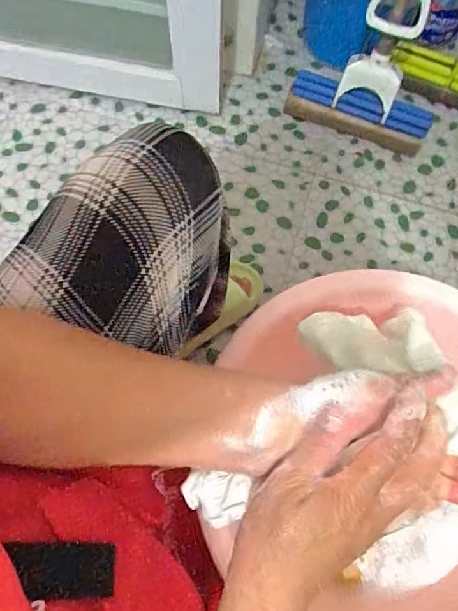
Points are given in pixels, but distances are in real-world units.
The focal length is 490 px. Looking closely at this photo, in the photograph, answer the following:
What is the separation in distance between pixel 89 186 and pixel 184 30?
0.630m

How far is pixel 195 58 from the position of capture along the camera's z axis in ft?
2.856

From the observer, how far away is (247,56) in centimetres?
98.5

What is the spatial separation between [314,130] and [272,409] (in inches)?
31.20

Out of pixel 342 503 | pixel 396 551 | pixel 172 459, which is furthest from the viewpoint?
pixel 396 551

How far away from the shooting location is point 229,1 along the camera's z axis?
0.856 m

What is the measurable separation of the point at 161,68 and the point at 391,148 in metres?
0.462

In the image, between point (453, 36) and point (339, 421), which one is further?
point (453, 36)

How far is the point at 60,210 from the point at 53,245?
0.082 feet

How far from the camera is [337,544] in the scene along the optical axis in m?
0.259

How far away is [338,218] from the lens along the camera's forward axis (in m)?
0.918

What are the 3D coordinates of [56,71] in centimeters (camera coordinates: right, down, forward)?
(-33.3, -45.1, 94.1)

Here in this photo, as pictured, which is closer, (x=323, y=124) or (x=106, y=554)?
(x=106, y=554)

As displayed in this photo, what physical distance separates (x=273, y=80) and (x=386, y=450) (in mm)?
930

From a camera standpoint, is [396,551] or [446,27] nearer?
[396,551]

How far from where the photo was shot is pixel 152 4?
0.782 meters

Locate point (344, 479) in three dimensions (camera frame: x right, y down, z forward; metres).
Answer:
(0.064, 0.096, 0.270)

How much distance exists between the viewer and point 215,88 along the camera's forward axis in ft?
3.051

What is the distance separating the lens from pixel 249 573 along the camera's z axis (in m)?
0.263

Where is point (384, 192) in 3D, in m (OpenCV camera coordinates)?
(0.296, -0.215, 0.931)

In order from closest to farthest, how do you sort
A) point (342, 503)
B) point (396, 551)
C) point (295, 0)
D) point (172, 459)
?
point (342, 503) < point (172, 459) < point (396, 551) < point (295, 0)

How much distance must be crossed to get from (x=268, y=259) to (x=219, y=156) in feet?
0.789

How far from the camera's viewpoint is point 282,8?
1.068 m
